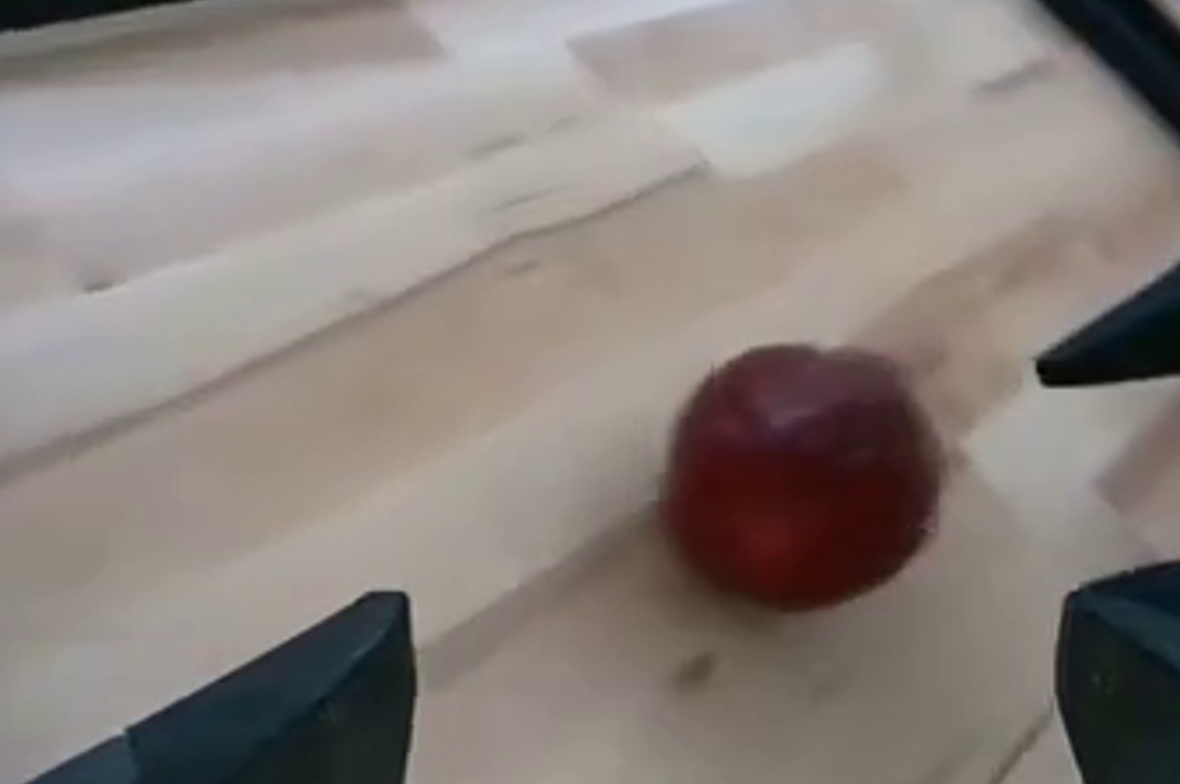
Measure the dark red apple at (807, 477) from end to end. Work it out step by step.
Actual size: about 7.3 cm
Endpoints: (667, 477), (940, 477)
Size in the image = 940 - 667 = 273 px
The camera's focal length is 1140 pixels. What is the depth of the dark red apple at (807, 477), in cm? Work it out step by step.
Depth = focal length * actual size / size in the image = 1140 * 7.3 / 273 = 30.5 cm
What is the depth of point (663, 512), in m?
0.35
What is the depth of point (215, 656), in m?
0.27
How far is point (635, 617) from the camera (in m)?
0.32
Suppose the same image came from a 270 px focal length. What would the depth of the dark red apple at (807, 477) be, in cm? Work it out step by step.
Depth = focal length * actual size / size in the image = 270 * 7.3 / 273 = 7.2 cm
